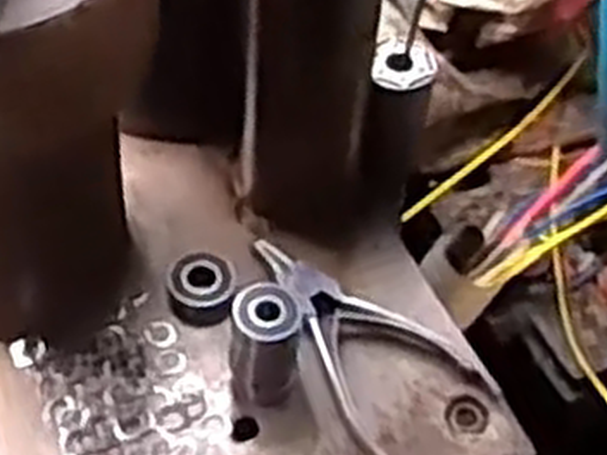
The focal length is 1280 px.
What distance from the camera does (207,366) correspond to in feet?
2.039

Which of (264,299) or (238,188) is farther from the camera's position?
(238,188)

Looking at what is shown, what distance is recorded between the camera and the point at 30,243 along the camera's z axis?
594 millimetres

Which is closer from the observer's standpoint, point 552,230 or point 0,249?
point 0,249

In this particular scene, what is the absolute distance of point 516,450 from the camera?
23.92 inches

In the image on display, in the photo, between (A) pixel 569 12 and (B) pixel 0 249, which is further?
(A) pixel 569 12

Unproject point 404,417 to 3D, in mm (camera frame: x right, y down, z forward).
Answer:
(47, 89, 620)

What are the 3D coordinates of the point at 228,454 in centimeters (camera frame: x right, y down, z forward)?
(-3.5, 10.4, 59.7)

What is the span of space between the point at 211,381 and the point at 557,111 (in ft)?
1.223

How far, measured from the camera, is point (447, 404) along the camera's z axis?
24.38 inches

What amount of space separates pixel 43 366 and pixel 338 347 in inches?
5.59

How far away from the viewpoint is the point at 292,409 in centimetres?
61.3

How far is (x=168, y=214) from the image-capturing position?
2.212 ft

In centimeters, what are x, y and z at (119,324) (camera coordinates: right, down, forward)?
(-9.0, 4.8, 62.9)

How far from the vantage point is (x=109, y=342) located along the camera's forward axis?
0.623 meters

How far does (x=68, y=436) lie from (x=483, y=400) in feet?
0.637

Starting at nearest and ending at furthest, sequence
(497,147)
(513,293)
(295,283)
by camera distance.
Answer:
1. (295,283)
2. (513,293)
3. (497,147)

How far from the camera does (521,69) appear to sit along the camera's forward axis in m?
0.907

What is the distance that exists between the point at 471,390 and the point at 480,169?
0.250 m

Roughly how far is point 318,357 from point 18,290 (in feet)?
0.480

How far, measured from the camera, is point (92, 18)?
469 mm

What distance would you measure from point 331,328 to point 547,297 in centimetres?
17.7

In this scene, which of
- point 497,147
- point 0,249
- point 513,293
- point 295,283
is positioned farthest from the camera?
point 497,147
